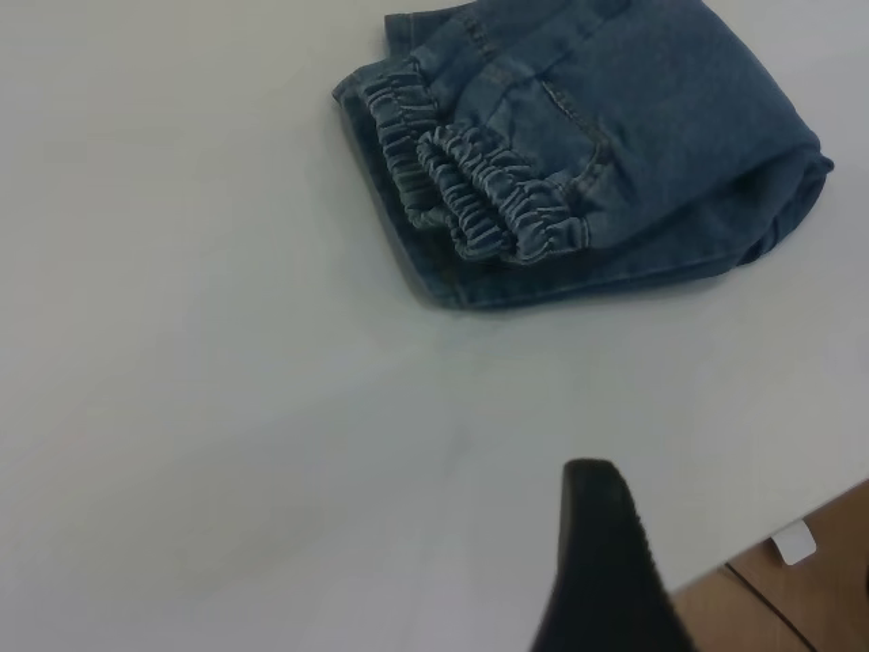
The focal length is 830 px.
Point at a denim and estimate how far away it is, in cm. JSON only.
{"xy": [560, 148], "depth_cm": 47.4}
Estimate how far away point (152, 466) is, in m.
0.422
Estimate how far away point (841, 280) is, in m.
0.517
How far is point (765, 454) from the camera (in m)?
0.455
